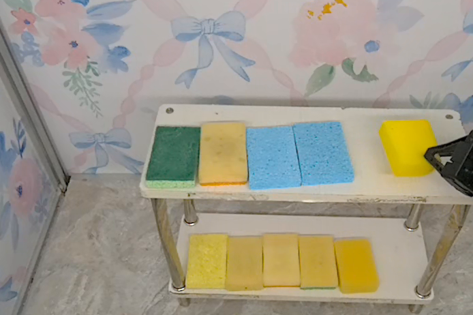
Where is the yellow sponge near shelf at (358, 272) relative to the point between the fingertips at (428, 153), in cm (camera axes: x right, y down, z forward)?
-6.0, 18.9, 24.2
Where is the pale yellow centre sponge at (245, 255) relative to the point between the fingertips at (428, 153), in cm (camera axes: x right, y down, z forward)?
-27.6, 15.8, 26.9
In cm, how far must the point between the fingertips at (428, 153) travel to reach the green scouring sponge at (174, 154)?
36.6
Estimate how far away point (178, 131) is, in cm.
78.1
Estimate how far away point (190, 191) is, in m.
0.731
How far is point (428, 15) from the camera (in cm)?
96.3
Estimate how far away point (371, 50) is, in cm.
101.9
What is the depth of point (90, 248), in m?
1.100
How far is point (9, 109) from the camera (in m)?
1.066
